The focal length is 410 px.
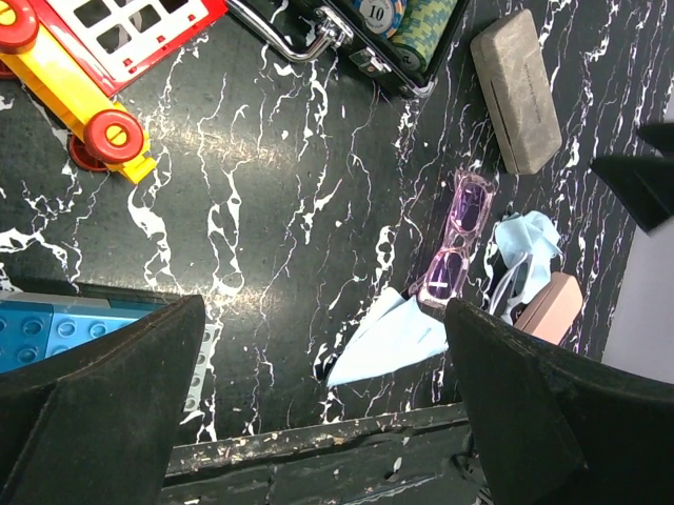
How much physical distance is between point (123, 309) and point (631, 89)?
29.21 inches

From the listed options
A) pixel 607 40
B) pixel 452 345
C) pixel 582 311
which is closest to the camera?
pixel 452 345

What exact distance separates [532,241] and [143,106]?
462 millimetres

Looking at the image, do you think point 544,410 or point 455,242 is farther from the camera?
point 455,242

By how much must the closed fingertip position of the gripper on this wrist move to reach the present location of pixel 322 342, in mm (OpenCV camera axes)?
(-4, 62, 234)

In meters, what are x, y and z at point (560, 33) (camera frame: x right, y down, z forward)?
(0.281, -0.271, 0.495)

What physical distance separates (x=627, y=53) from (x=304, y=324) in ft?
2.021

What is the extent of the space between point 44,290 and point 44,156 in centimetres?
8.3

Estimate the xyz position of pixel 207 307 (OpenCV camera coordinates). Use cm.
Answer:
(-9.3, 4.0, 31.7)

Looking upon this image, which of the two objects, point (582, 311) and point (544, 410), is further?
point (582, 311)

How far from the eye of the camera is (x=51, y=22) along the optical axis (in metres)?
0.197

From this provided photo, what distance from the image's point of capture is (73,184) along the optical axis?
25.4cm

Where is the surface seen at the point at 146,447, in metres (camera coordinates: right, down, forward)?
(-0.046, 0.048, 0.103)

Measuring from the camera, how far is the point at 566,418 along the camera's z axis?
0.075m

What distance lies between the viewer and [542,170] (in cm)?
52.6

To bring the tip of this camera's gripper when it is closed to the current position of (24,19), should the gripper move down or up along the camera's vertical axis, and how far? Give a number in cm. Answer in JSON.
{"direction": "up", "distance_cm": 12.4}

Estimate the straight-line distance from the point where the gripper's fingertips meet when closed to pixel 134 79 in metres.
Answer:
0.179

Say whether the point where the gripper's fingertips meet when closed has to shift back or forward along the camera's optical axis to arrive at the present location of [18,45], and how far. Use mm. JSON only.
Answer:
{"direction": "forward", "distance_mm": 34}

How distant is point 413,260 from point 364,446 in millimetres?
210

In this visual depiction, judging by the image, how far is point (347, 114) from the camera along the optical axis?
1.155 feet

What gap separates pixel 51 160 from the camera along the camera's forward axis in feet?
0.804

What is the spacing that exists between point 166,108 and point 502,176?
0.376 meters

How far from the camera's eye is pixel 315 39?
0.303 metres

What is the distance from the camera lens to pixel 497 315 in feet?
1.706

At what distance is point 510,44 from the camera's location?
39.8 cm

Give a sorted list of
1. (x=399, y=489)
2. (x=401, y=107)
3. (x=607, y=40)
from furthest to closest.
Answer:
(x=607, y=40) → (x=399, y=489) → (x=401, y=107)
